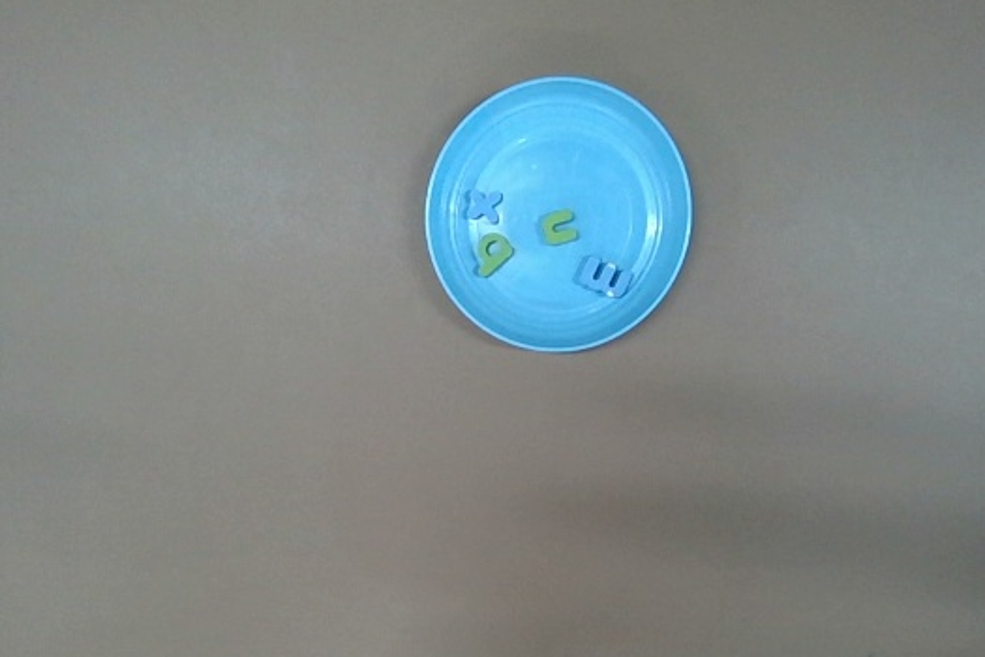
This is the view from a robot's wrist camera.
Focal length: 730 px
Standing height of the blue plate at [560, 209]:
2.0cm.
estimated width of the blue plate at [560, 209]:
19.9cm.
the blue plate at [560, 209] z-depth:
56.4cm.
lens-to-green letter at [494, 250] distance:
57.0cm.
